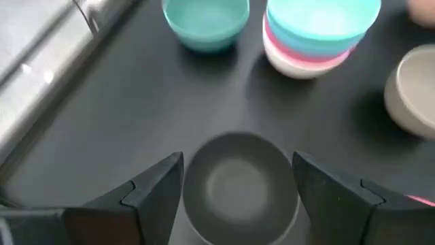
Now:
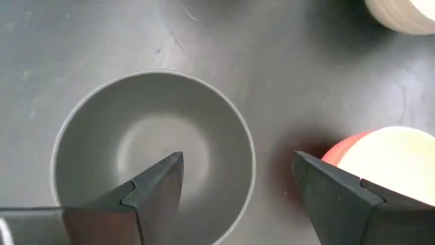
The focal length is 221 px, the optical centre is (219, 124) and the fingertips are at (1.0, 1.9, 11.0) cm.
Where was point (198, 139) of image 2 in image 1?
[258, 176]
